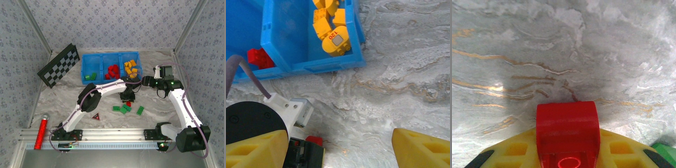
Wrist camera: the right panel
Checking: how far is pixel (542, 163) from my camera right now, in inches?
The estimated depth of pixel (542, 163) from the camera is 2.8 in.
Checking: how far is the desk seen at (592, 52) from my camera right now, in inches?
The estimated depth of the desk seen at (592, 52) from the camera is 2.8 in.
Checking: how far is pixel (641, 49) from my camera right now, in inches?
The estimated depth of pixel (641, 49) from the camera is 2.9 in.
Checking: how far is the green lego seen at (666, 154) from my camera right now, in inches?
The estimated depth of the green lego seen at (666, 154) from the camera is 4.5 in.
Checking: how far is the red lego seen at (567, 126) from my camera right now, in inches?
The estimated depth of the red lego seen at (567, 126) from the camera is 2.7 in.
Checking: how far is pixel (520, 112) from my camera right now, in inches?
The estimated depth of pixel (520, 112) from the camera is 3.3 in.
